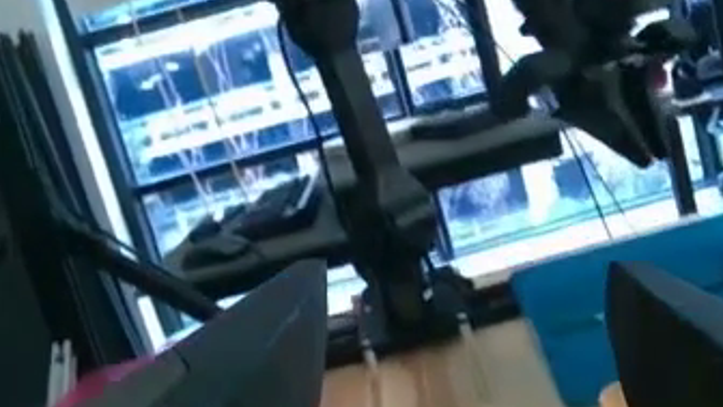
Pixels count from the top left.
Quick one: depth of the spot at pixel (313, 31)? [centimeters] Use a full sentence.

The range from the camera to the spot at pixel (313, 31) is 71.5 centimeters.

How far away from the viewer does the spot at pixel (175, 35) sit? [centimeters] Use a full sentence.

In this image, the depth of the spot at pixel (175, 35) is roughly 365.2 centimeters.

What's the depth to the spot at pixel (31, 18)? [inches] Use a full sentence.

The camera sees the spot at pixel (31, 18) at a depth of 132.6 inches.

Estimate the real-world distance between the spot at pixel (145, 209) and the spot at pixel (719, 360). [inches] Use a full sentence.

From the spot at pixel (145, 209) to the spot at pixel (719, 360) it is 155.6 inches.

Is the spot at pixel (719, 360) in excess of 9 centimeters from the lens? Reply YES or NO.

NO

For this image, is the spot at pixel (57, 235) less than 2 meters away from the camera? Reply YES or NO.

YES

